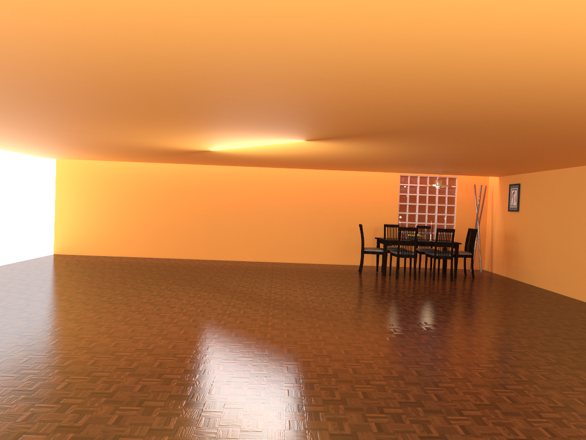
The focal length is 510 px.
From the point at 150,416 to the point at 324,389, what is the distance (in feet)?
3.28

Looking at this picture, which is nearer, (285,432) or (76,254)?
(285,432)

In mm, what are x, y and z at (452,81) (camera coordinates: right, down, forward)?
(800, -694, 2538)

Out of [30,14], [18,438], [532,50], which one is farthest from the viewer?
[18,438]

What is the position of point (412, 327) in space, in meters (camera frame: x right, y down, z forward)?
(1.08, 0.98, 4.59)

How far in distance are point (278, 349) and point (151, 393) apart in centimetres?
116

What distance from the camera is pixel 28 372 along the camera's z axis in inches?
120

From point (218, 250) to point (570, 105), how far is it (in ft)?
23.6

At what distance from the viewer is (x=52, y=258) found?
8730mm

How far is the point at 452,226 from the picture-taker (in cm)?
949

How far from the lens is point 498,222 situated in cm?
896

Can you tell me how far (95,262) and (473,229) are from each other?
6247mm

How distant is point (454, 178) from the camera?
9.46 metres

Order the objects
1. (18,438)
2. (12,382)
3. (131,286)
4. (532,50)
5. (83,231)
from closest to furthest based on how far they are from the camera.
(532,50)
(18,438)
(12,382)
(131,286)
(83,231)

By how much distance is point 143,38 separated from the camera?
2054 millimetres

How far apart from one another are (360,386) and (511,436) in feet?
2.89

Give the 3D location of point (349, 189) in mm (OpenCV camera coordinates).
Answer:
(1045, -568, 9409)

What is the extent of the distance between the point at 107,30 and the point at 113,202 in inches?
306

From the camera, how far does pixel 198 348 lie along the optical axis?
12.1ft

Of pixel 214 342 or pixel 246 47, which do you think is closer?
pixel 246 47

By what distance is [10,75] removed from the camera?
2.80 m

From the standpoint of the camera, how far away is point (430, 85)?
264 centimetres

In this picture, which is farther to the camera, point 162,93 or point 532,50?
point 162,93
